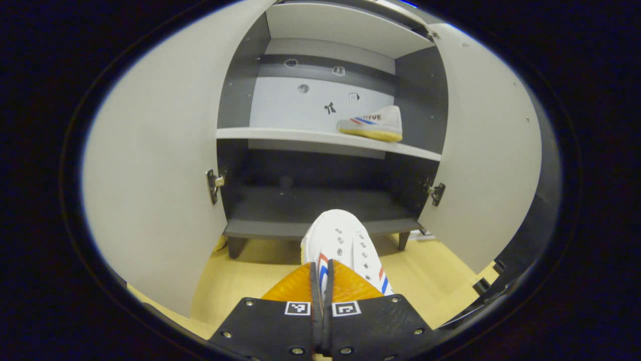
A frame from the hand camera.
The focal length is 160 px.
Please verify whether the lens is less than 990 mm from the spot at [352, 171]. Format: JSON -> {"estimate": true}
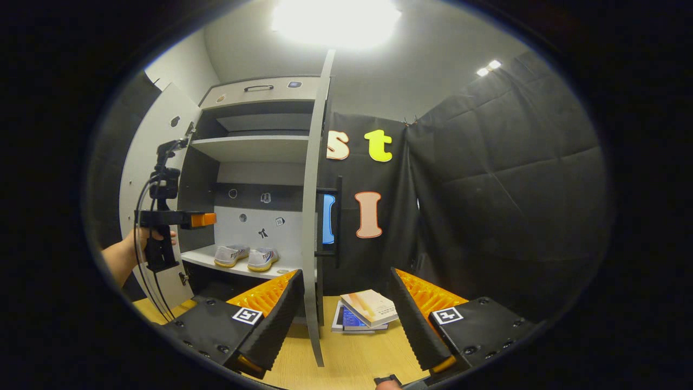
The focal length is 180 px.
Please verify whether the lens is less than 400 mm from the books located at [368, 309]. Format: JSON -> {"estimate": false}
